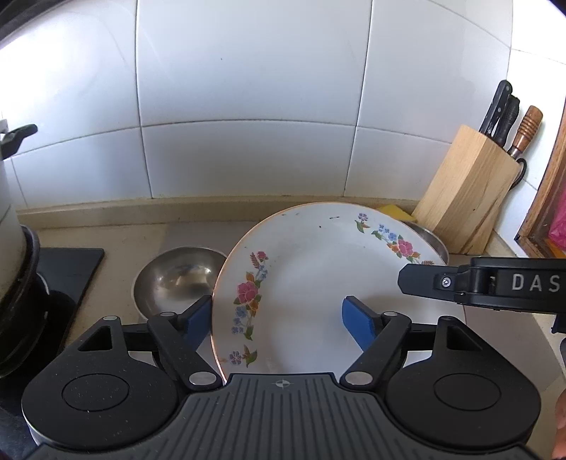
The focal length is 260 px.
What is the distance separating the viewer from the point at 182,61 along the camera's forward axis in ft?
0.91

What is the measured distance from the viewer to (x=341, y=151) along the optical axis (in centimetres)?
38.8

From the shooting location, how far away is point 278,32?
268 mm

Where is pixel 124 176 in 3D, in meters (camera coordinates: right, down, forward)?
(-0.256, -0.104, 0.368)

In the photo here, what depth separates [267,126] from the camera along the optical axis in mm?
354

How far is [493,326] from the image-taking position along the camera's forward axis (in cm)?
27.1

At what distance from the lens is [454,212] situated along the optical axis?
13.52 inches

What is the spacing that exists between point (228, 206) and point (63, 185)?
0.32 meters

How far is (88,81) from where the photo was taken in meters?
0.26

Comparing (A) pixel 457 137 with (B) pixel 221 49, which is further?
(A) pixel 457 137

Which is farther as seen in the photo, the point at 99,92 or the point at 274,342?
the point at 99,92

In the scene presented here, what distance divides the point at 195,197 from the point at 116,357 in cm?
37.1

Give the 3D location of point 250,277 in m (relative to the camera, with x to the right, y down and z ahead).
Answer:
(-0.018, 0.022, 0.153)

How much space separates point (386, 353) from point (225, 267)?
0.10 meters

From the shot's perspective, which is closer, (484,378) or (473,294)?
(484,378)

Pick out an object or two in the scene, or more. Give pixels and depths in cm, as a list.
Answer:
- white plate (311, 276): 16.8 cm
- black stove (67, 269): 30.3 cm

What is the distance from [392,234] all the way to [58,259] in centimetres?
46.7

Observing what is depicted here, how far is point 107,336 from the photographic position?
0.08 metres
